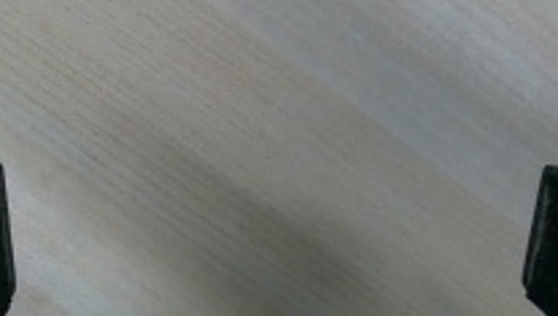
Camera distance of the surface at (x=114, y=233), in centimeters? 14.6 cm
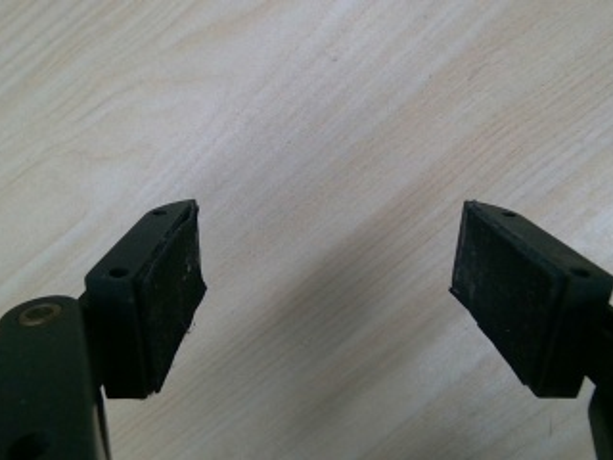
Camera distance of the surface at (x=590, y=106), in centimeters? 13.6 cm
